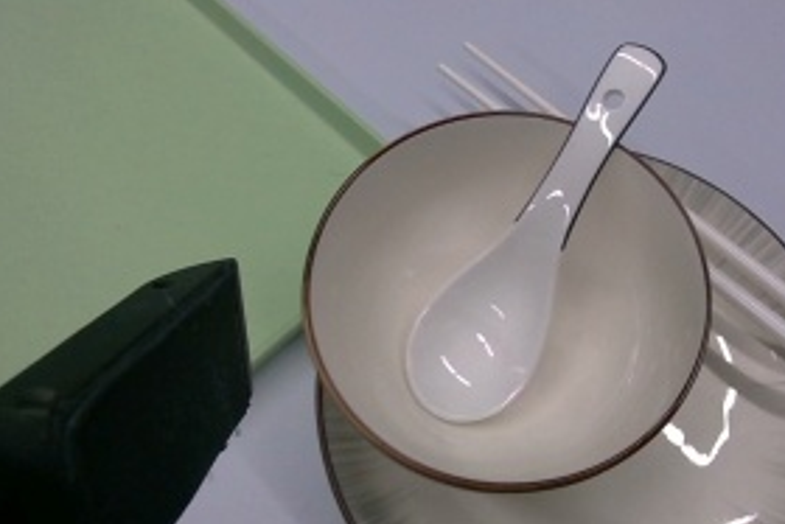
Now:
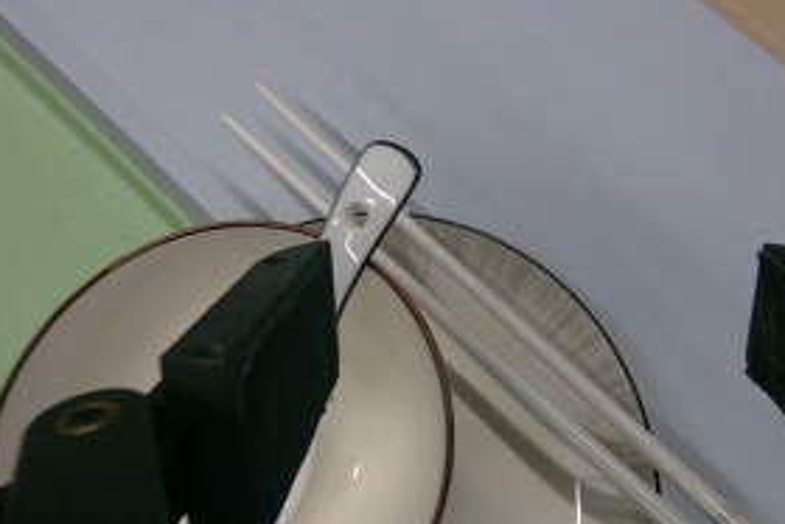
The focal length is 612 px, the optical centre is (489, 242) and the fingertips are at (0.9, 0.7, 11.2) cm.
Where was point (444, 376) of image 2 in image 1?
[700, 245]
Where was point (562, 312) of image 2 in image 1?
[745, 229]
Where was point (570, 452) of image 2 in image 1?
[748, 359]
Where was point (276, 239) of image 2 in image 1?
[530, 127]
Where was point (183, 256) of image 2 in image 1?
[452, 140]
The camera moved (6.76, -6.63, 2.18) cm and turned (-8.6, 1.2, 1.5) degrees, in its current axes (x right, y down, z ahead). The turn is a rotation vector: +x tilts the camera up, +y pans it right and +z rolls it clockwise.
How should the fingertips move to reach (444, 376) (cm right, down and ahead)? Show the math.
Match in image 1: (700, 245)
Lens distortion: small
With the camera's turn undone = (700, 245) rotated by (8.6, -1.2, -1.5) degrees = (687, 147)
Shift in x = 687 − 444 = 243 px
Pixels from centre = 687 − 489 = 198 px
Depth = (focal length × move right − pixels from centre × move ahead) ÷ shift = (612 × 6.76 − 198 × 2.18) ÷ 243 = (4137.12 − 431.64) ÷ 243 = 3705.48 ÷ 243 = 15.2 cm
Right of the camera = (x − centre x) × depth ÷ focal length = (444 − 489) × 15.2 ÷ 612 = -1.1 cm
Down from the camera = (y − centre y) × depth ÷ focal length = (376 − 242) × 15.2 ÷ 612 = 3.3 cm
From the fingertips = (right, down, depth) − fingertips = (-1.1, 3.3, 15.2) − (0.9, 0.7, 11.2) = (-2.0, 2.6, 4.0) cm
Between the fingers? no
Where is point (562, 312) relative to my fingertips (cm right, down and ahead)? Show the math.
Match in image 1: (745, 229)
Lens distortion: small
With the camera's turn undone = (745, 229) rotated by (8.6, -1.2, -1.5) degrees = (732, 130)
Shift in y = 130 − 312 = -182 px
Pixels from centre = 130 − 242 = -112 px
Depth = (focal length × move down − pixels from centre × move ahead) ÷ shift = (612 × (-6.63) − (-112) × 2.18) ÷ (-182) = (-4057.56 − (-244.16)) ÷ (-182) = -3813.4 ÷ (-182) = 21.0 cm
Right of the camera = (x − centre x) × depth ÷ focal length = (562 − 489) × 21.0 ÷ 612 = 2.5 cm
Down from the camera = (y − centre y) × depth ÷ focal length = (312 − 242) × 21.0 ÷ 612 = 2.4 cm
From the fingertips = (right, down, depth) − fingertips = (2.5, 2.4, 21.0) − (0.9, 0.7, 11.2) = (1.6, 1.7, 9.8) cm
Between the fingers? no
